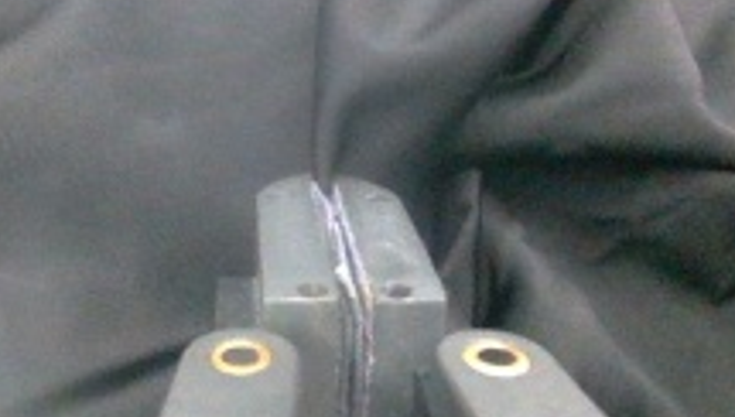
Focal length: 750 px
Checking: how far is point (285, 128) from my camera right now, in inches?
Looks like 5.2 in.
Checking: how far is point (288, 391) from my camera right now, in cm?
6.5 cm.
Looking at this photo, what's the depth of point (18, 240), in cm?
Maybe 11.9 cm.
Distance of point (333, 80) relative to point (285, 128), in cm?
Somewhere around 1.5 cm.
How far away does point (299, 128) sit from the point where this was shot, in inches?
It's about 5.2 in away.
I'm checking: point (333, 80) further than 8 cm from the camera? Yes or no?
yes
